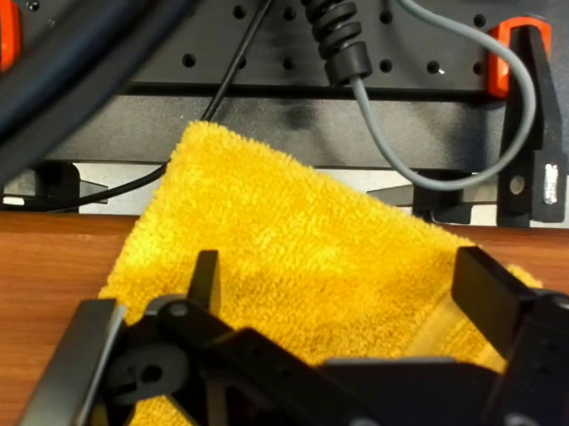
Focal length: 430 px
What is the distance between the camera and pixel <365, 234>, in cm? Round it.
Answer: 17cm
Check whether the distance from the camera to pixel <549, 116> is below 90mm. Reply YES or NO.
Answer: NO
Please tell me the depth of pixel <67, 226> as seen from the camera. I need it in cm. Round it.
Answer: 17cm
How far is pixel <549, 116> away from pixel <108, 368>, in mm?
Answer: 202mm
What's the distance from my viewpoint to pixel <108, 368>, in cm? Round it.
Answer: 9cm
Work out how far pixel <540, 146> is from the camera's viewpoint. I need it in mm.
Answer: 196mm
